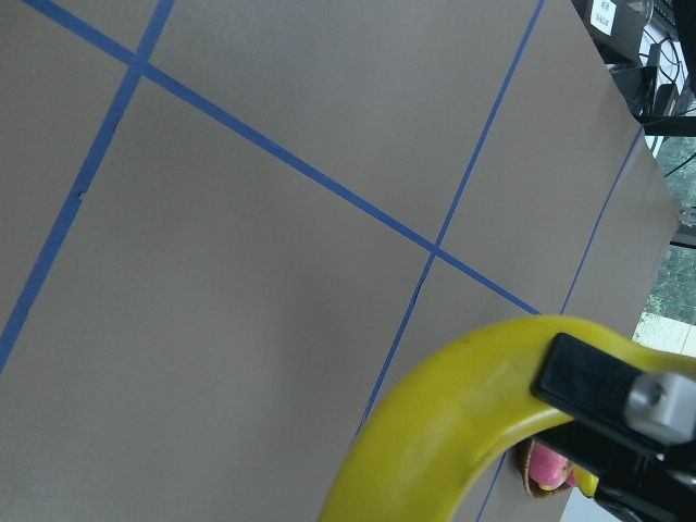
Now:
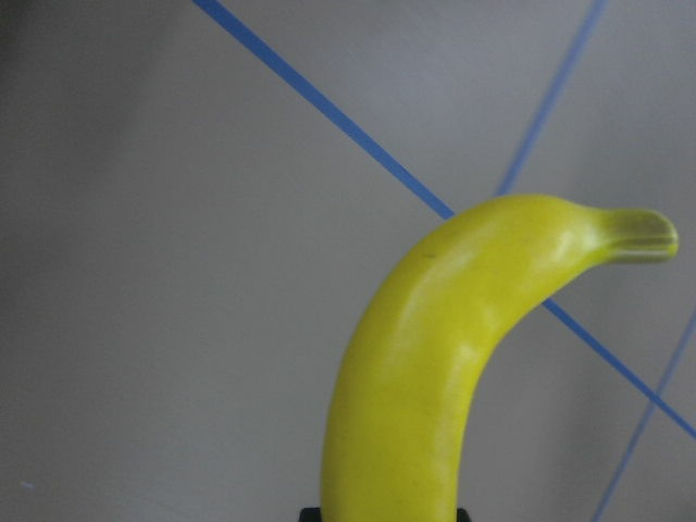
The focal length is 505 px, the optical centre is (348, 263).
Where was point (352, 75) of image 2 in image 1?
out of view
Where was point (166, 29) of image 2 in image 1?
out of view
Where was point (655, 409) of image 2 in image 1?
[421, 250]
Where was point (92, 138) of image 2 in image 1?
out of view
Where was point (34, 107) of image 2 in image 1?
out of view
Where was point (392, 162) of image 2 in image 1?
out of view
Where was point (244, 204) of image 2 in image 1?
out of view
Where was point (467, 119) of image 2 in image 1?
out of view
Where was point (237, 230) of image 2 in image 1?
out of view
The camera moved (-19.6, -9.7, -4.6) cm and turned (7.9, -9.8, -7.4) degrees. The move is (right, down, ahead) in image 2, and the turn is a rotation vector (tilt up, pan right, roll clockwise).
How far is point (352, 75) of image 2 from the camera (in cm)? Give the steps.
Same point in image 1: out of view, so can't triangulate
Depth ≈ 34.6 cm
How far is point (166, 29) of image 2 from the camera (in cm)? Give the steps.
Same point in image 1: out of view, so can't triangulate
Depth ≈ 28.6 cm
